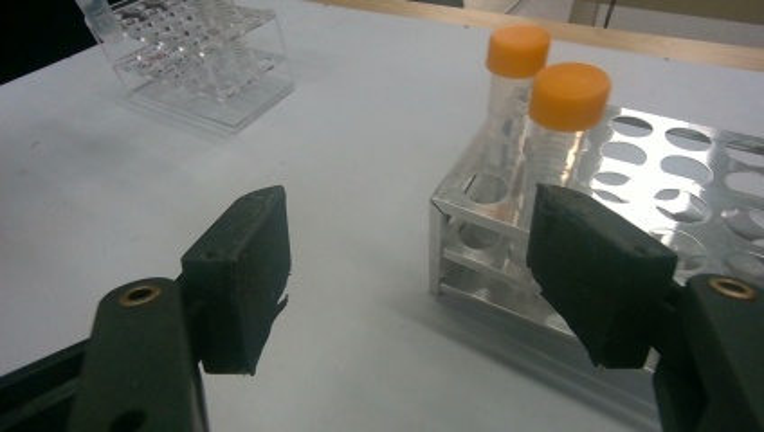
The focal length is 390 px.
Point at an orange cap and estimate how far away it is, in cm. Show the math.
Pixel: (572, 85)
Edges: (535, 88), (604, 105)
Apparent span = √((604 − 535)² + (105 − 88)²) = 71 px
Real span ≈ 2.0 cm
Distance from the camera = focal length × real span ÷ apparent span = 390 × 2.0 ÷ 71 = 11.0 cm
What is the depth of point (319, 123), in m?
0.333
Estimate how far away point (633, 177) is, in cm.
16.1
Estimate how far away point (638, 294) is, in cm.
7.1
